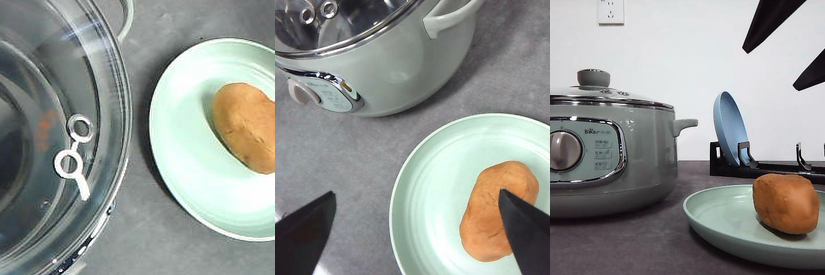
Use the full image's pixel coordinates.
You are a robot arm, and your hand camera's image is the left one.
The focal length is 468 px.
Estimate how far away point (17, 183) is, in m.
0.351
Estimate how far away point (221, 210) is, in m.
0.450
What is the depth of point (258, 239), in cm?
43.8
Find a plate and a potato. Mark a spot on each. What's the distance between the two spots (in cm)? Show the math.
Plate: at (185, 169), depth ≈ 44.6 cm
Potato: at (254, 127), depth ≈ 43.7 cm
Difference across the image ≈ 7.5 cm
Depth difference = 44.6 − 43.7 = 0.9 cm
Straight-line distance = √(difference across the image² + depth difference²) = √(7.5² + 0.9²) = 7.6 cm
